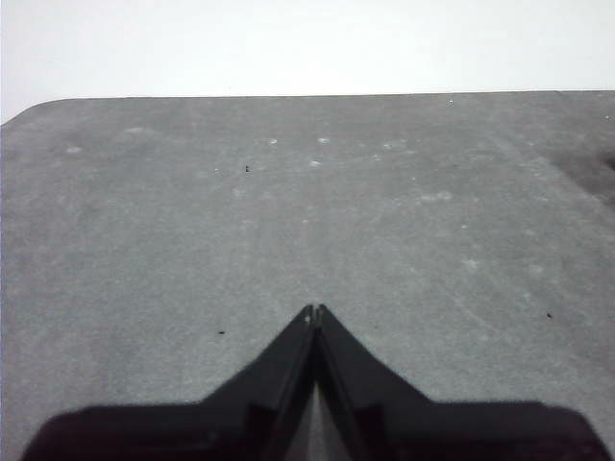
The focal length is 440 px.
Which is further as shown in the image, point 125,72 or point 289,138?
point 125,72

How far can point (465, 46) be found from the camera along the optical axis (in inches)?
26.89

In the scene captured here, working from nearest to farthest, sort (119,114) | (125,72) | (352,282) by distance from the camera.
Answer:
1. (352,282)
2. (119,114)
3. (125,72)

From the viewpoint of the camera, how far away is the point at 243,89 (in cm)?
68.9

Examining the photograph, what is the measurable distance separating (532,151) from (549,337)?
0.316 meters

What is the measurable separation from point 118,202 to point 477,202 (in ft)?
1.116

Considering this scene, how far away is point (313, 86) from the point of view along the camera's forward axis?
2.282ft

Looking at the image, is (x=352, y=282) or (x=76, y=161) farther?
(x=76, y=161)

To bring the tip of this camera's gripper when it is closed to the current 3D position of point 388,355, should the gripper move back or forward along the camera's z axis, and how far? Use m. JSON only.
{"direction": "forward", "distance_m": 0.130}

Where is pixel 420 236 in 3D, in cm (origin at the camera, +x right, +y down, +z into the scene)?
(9.0, 0.5, 37.0)

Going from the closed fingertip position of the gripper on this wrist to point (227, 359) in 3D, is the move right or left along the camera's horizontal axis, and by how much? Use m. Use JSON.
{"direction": "left", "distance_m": 0.052}

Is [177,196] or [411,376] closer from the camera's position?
[411,376]

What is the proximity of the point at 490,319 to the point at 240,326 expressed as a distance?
6.46 inches

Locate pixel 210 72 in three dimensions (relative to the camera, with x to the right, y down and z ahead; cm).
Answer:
(-15.9, -24.3, 67.1)

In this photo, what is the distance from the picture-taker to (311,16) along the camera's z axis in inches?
25.24

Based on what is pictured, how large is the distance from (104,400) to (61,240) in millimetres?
177

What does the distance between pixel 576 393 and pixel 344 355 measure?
0.209 meters

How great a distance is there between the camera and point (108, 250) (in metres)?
0.350

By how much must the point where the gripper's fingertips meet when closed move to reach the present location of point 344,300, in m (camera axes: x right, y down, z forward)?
(0.021, 0.021, 0.171)

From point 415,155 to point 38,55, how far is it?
1.837 feet

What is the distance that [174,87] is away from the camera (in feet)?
2.227

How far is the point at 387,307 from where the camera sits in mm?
297

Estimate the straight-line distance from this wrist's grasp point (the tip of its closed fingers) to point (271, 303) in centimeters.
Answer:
17.1

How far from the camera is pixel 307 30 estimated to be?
65.0 cm

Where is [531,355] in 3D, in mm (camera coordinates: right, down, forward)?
(130, 75, 263)

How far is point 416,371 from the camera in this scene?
25.3 cm

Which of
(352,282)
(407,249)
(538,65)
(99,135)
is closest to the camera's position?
(352,282)
